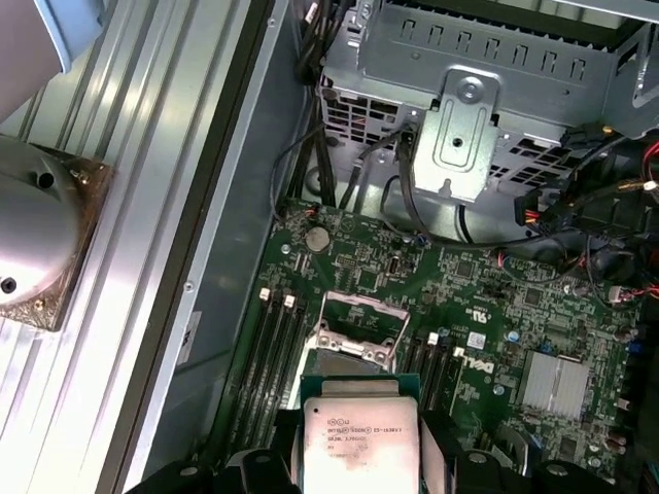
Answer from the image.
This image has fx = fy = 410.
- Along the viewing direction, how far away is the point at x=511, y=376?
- 12.7 inches
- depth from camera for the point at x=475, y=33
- 10.6 inches
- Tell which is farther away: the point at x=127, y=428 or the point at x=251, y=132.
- the point at x=251, y=132
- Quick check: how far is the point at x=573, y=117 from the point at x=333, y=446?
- 9.8 inches
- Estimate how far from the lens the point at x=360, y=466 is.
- 5.6 inches
